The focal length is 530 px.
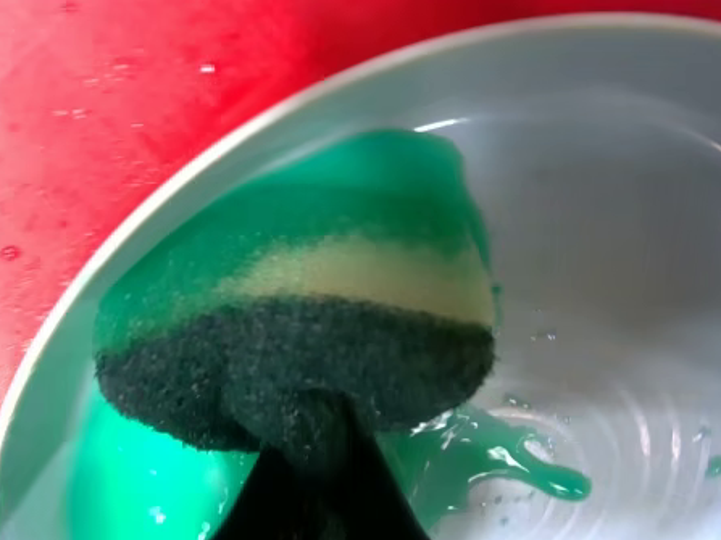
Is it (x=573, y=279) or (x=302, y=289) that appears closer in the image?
(x=302, y=289)

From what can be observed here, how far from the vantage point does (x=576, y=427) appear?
110 millimetres

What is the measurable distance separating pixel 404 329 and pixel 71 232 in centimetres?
5.6

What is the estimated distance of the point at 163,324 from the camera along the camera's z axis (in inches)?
2.96

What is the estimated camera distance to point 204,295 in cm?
7.4

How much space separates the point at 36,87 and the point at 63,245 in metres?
0.025

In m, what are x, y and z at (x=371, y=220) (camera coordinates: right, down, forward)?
(0.002, -0.008, 0.080)

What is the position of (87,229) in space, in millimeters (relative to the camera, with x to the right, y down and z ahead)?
(-45, -7, 83)

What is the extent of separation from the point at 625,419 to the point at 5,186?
0.124 metres

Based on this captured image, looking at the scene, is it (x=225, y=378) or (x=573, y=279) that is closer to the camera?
(x=225, y=378)

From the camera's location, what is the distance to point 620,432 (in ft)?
0.369

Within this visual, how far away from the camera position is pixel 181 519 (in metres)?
0.099

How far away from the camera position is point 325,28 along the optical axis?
0.078 metres

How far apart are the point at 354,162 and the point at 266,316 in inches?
1.11

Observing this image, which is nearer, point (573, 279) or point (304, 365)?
point (304, 365)

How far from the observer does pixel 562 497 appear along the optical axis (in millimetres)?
115

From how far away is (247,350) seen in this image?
0.075 metres

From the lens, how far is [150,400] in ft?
0.252

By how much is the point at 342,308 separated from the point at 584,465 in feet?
0.237

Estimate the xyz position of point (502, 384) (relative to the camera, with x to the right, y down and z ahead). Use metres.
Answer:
(0.027, 0.022, 0.103)

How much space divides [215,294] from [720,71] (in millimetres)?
88
